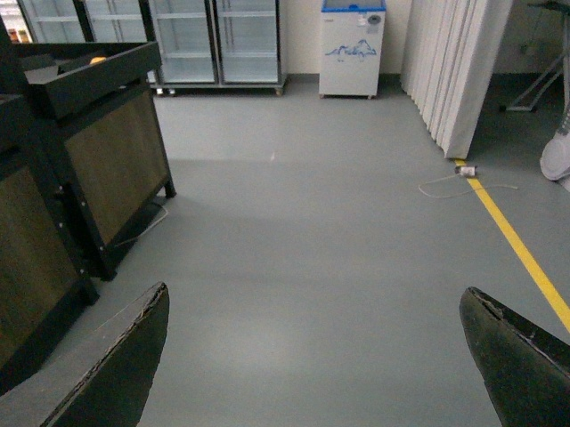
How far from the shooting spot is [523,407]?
7.8cm

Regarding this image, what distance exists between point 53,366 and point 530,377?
0.318 feet

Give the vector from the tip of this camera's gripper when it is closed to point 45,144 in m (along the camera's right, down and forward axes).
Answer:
(-0.678, -0.228, 0.883)

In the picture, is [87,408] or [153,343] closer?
[87,408]

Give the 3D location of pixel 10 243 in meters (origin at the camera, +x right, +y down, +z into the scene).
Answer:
(-0.704, 0.066, 0.898)

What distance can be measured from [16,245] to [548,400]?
3.713 ft

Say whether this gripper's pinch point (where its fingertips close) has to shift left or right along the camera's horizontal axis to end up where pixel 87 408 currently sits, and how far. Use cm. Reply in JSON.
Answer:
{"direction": "left", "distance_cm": 4.4}

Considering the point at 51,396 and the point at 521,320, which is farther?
the point at 521,320

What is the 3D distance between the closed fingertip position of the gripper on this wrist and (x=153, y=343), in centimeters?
4.4

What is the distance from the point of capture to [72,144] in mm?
1082

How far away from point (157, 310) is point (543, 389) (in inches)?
3.45

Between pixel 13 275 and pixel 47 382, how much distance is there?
1082mm

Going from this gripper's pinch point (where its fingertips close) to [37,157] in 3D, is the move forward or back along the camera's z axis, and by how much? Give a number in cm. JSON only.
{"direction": "forward", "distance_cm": 86.4}

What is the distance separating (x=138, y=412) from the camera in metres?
0.083

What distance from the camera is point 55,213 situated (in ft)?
3.400

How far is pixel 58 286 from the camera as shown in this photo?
1.059m

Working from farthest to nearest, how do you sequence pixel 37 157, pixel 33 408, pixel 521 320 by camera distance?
pixel 37 157
pixel 521 320
pixel 33 408

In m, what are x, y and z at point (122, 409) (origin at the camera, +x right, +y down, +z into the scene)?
(-0.035, 0.042, 0.076)

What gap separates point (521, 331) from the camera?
0.079m

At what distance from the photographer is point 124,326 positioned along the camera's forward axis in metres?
0.077

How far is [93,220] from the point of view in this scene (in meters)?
1.165

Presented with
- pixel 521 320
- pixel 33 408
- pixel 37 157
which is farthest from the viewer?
pixel 37 157

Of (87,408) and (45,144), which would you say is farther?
(45,144)

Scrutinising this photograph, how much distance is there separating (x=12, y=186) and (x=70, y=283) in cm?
35.5

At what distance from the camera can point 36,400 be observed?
0.059m

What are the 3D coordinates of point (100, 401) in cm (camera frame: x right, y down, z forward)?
(-3.6, 3.6, 6.9)
